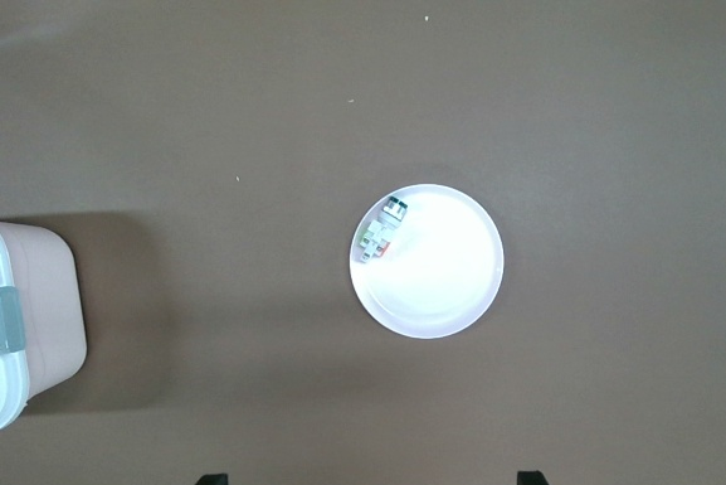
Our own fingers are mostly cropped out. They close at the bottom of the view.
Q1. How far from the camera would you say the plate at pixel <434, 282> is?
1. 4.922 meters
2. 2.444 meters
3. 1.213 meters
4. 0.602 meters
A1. 4.

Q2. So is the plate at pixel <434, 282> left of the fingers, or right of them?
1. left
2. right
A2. 2.

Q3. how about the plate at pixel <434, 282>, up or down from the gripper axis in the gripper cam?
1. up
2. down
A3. 1.

